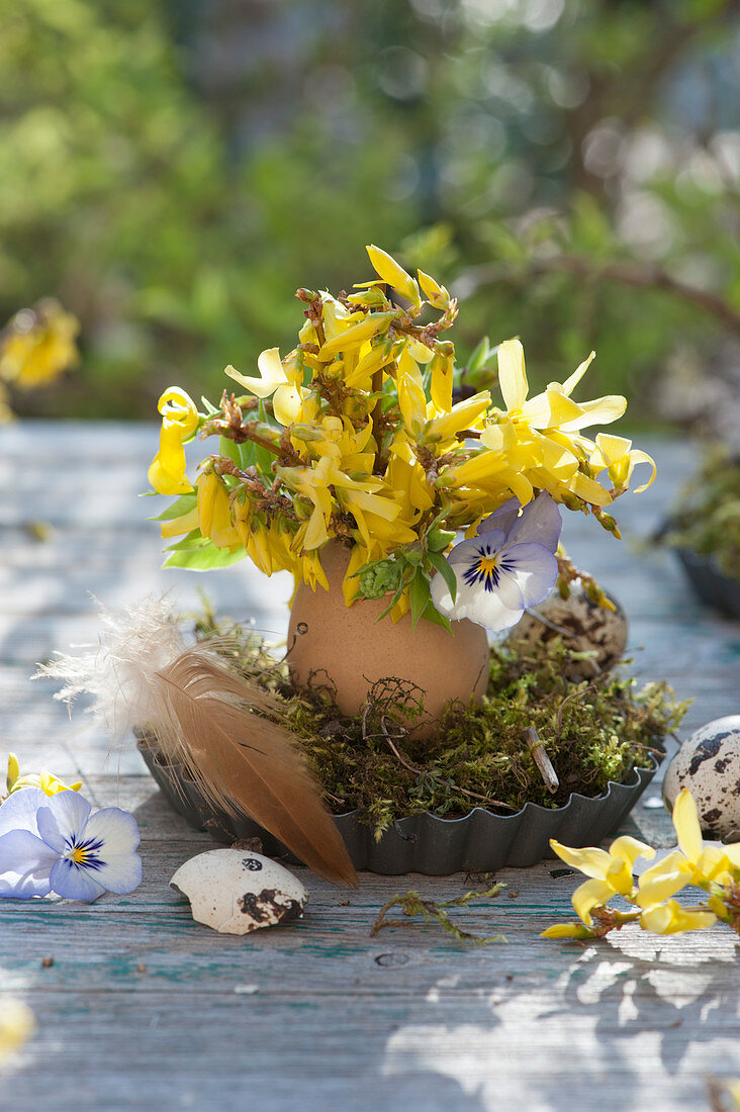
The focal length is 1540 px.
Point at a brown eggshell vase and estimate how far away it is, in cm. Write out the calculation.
Location: (379, 648)
Opposite edges: (290, 620), (486, 684)
Span in pixels = sqrt((486 - 290)^2 + (684 - 620)^2) = 206 px
Physical span: about 4.7 cm
Distance from the camera = focal length * physical span / span in pixels = 1540 * 4.7 / 206 = 35.1 cm
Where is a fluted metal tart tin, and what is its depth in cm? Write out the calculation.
Location: (428, 832)
Opposite edges: (169, 801), (610, 832)
Span in pixels = sqrt((610 - 169)^2 + (832 - 801)^2) = 442 px
Physical span: about 9.7 cm
Distance from the camera = focal length * physical span / span in pixels = 1540 * 9.7 / 442 = 33.8 cm
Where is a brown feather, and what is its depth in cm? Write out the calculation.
Location: (245, 757)
Opposite edges: (167, 666), (352, 885)
Span in pixels = sqrt((352 - 167)^2 + (885 - 666)^2) = 287 px
Physical span: about 6.2 cm
Distance from the camera = focal length * physical span / span in pixels = 1540 * 6.2 / 287 = 33.3 cm
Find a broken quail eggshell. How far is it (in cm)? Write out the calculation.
Location: (240, 891)
Opposite edges: (172, 879), (306, 901)
Span in pixels = sqrt((306 - 172)^2 + (901 - 879)^2) = 136 px
Physical span: about 2.8 cm
Distance from the camera = focal length * physical span / span in pixels = 1540 * 2.8 / 136 = 31.7 cm
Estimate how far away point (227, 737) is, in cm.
33.4
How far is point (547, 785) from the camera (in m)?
0.34
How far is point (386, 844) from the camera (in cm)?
33.5
